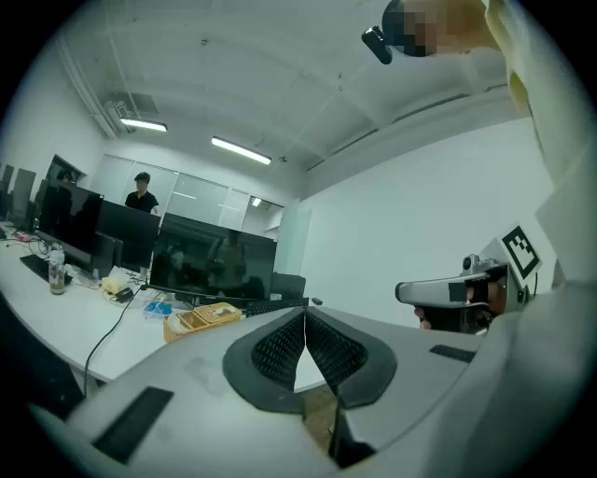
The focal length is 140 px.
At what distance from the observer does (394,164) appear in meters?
1.444

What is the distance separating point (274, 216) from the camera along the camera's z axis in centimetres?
353.8

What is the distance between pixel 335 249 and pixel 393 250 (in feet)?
2.736

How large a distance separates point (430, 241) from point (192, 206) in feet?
11.982

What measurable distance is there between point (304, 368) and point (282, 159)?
279.5 centimetres

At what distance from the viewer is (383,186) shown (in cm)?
152.5

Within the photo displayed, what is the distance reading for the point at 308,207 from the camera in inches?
117.70

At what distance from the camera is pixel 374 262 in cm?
140.6

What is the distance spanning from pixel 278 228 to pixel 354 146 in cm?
250.9

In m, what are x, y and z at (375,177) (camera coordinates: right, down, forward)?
(1.003, -0.807, 1.667)

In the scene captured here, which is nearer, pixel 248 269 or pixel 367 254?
pixel 248 269

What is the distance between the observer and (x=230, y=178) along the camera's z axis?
2.762m

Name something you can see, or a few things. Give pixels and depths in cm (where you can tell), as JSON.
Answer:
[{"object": "person", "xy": [141, 190]}, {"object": "tissue box", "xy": [204, 319], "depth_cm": 41.5}]

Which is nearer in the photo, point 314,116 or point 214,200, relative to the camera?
point 314,116

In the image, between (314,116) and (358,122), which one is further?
(358,122)

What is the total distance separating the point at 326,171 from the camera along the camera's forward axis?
9.328 ft

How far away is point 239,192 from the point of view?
287.5 cm

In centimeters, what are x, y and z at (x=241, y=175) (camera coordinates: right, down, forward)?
(-133.2, -142.0, 287.0)
